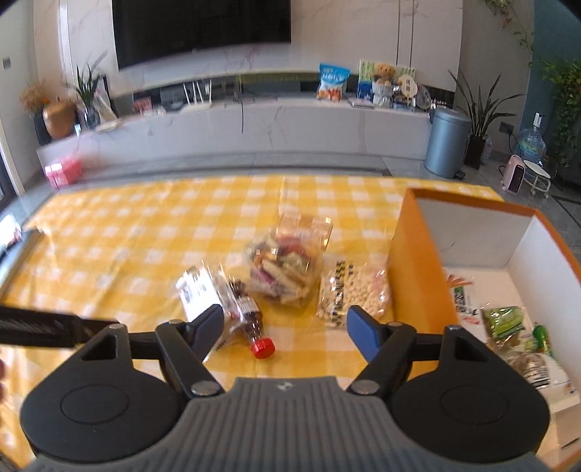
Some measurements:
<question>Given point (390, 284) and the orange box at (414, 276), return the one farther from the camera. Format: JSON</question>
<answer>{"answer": "point (390, 284)"}</answer>
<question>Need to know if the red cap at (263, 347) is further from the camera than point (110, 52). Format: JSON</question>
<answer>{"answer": false}</answer>
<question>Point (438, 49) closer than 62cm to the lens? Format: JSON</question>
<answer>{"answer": false}</answer>
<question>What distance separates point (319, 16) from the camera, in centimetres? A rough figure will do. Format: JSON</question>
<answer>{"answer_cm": 123}</answer>
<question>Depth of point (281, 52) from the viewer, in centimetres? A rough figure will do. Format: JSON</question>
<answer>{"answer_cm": 142}</answer>
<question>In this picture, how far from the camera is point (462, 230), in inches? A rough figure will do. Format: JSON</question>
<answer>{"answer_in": 12}</answer>
